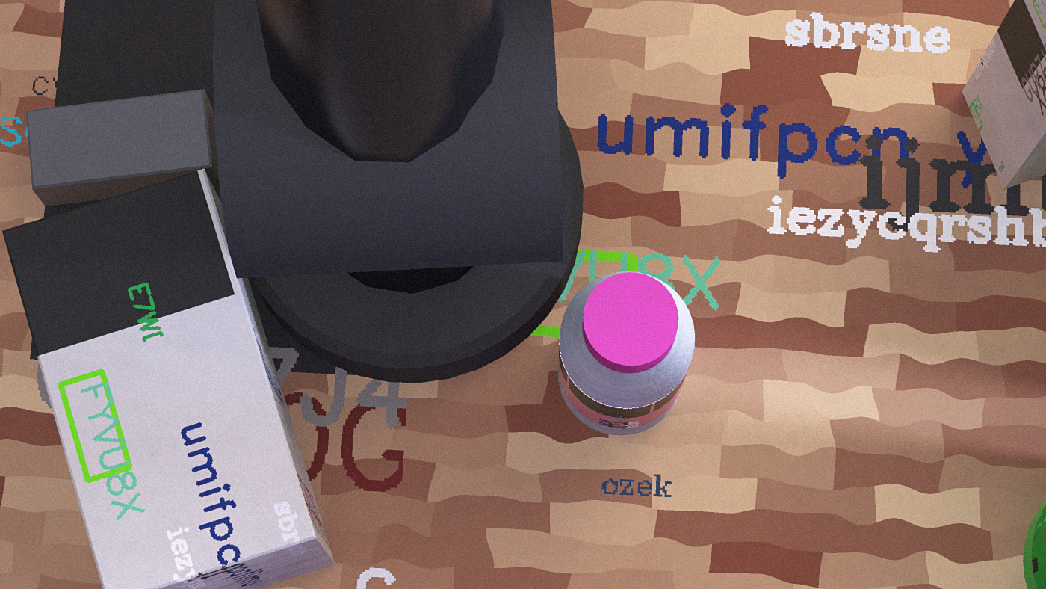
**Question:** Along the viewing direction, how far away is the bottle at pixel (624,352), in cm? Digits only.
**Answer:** 75.1

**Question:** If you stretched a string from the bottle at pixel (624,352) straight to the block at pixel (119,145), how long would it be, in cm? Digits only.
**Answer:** 20.4

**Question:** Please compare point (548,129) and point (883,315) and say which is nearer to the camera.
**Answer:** point (548,129)

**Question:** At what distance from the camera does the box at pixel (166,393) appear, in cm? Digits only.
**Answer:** 76.5

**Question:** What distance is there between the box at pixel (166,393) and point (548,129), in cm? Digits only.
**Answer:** 16.0

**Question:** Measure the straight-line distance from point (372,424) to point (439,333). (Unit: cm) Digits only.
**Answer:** 5.0

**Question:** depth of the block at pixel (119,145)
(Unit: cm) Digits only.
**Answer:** 83.6

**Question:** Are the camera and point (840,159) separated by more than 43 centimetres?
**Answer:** Yes.

